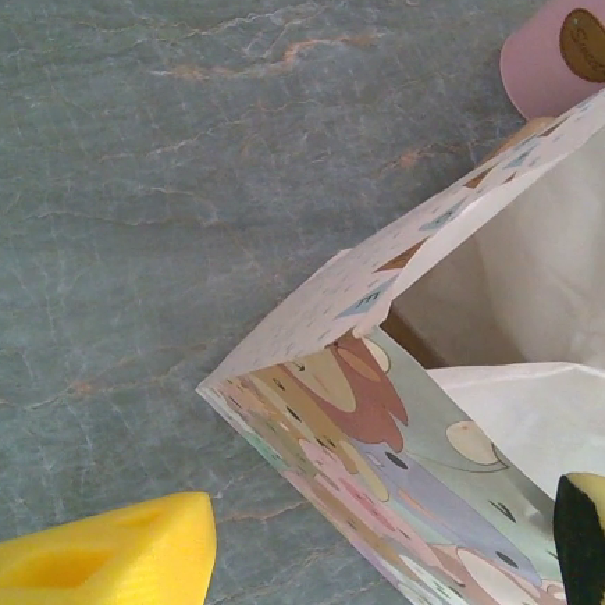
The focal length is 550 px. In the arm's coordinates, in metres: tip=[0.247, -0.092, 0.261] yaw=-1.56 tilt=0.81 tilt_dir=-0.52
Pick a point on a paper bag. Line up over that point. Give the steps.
Paper bag: at (476, 402)
Going straight down, the gripper lands at: (185, 449)
Gap right in the picture ≈ 0.015 m
Gap up in the picture ≈ 0.017 m
Picture right, in the arm's axes = (cos(yaw), sin(yaw)) = (cos(-1.56), sin(-1.56)) = (0.011, -1.000)
Picture up, in the arm's axes = (-sin(yaw), cos(yaw)) = (1.000, 0.011)
Move = gap right × picture right + gap up × picture up = 0.015 × (0.011, -1.000) + 0.017 × (1.000, 0.011) = (0.017, -0.015) m
Target = tip + move = (0.247, -0.092) + (0.017, -0.015) = (0.264, -0.107) m
Distance to move = √(0.017² + (-0.015)²) = 0.023 m
Lined up before the move (within 0.02 m)? 0.023 ≥ 0.02, so no
